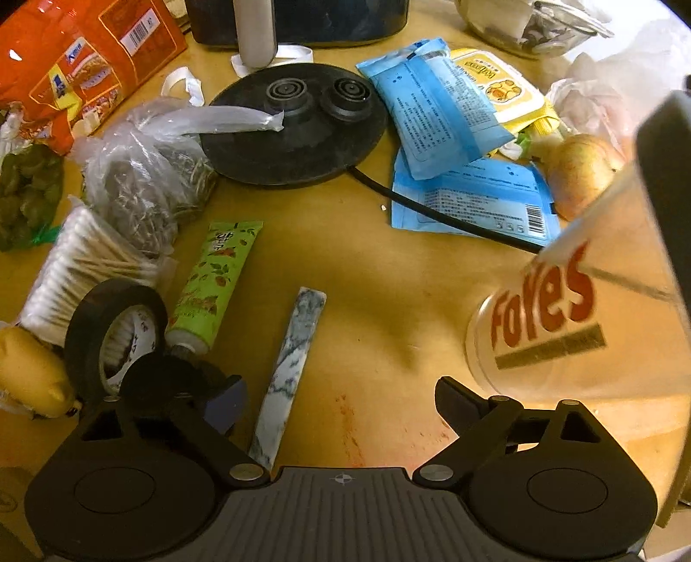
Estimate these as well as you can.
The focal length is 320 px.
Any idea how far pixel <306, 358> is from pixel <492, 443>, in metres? 0.131 metres
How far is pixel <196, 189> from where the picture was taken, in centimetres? 19.4 centimetres
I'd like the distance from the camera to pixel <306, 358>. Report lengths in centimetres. 18.2 centimetres
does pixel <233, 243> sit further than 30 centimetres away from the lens No
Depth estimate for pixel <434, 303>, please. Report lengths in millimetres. 193 millimetres
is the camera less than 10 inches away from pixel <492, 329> Yes
